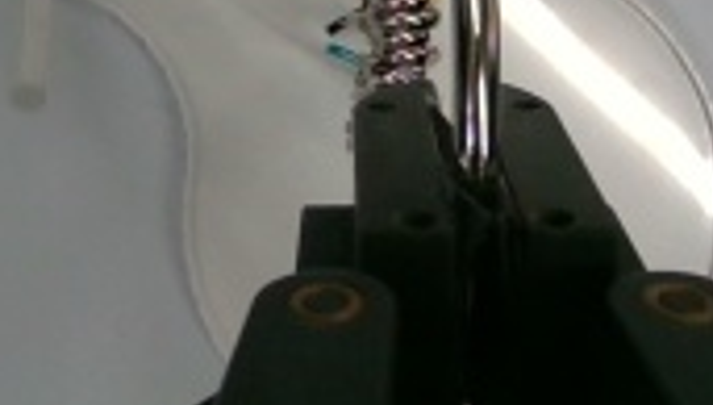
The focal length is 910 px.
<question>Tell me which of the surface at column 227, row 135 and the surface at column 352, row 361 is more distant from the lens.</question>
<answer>the surface at column 227, row 135</answer>
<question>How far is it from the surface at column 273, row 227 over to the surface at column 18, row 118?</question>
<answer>8.4 centimetres</answer>
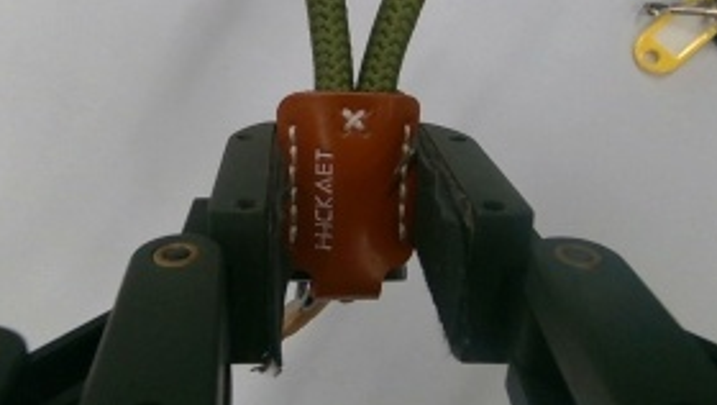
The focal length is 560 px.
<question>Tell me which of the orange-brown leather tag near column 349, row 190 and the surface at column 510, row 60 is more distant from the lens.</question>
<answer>the surface at column 510, row 60</answer>
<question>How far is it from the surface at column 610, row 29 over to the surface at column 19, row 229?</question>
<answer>29.6 centimetres</answer>
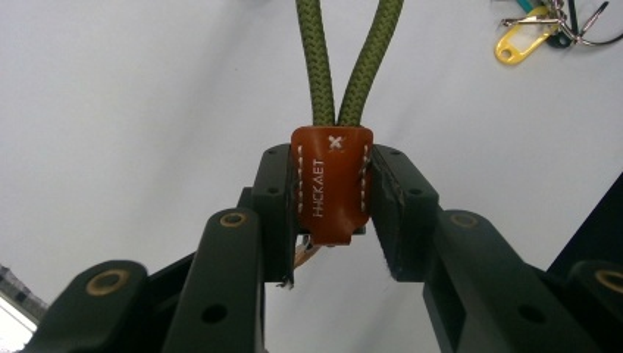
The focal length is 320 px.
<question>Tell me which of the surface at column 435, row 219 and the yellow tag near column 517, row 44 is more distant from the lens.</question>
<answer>the yellow tag near column 517, row 44</answer>
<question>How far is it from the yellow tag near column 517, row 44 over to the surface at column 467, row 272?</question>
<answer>23.6 centimetres</answer>
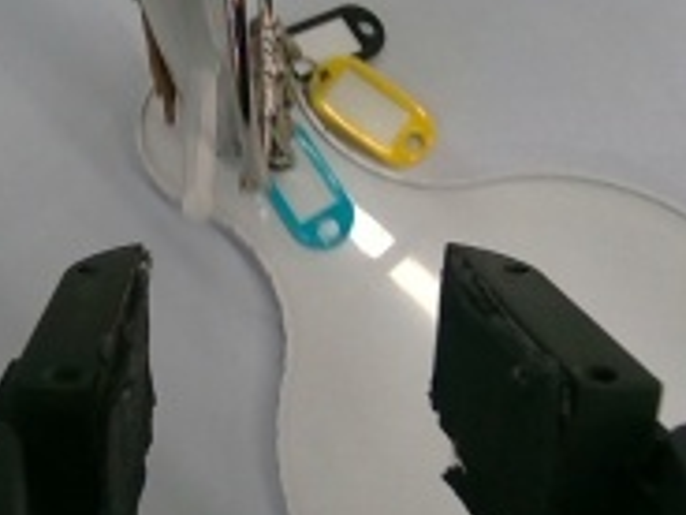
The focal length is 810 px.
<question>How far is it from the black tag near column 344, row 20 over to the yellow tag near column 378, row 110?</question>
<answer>3.5 centimetres</answer>
